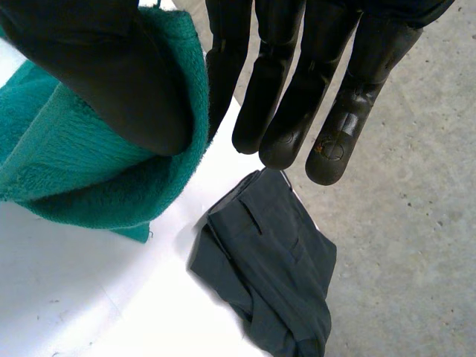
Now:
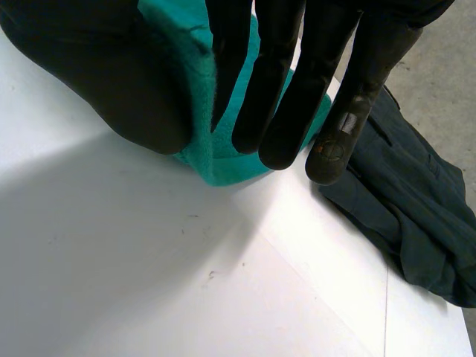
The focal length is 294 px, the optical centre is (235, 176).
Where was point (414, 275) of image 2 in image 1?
[261, 344]
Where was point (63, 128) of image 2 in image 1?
out of view
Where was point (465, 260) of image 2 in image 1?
[300, 335]
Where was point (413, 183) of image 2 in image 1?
[272, 267]
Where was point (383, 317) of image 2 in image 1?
out of view
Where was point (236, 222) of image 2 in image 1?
[96, 303]
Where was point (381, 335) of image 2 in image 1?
out of view
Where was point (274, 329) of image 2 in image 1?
out of view
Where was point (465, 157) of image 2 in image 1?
[356, 226]
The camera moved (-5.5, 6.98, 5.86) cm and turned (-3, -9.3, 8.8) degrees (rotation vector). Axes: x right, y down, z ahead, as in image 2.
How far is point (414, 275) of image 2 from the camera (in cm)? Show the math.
Match in image 1: (261, 344)
Lens distortion: small
With the camera's turn undone = (261, 344) rotated by (3, 9.3, -8.8) degrees = (333, 320)
Shift in x = 333 - 414 = -81 px
Pixels from centre = 333 - 235 = 98 px
Depth = (focal length · move right - pixels from centre · move ahead) / shift = (294 · (-5.5) - 98 · 5.86) / (-81) = (-1617 - 574.28) / (-81) = -2191.28 / (-81) = 27.1 cm
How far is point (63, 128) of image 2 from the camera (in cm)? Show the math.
Match in image 1: out of view, so can't triangulate
Depth by eye ≈ 14.7 cm
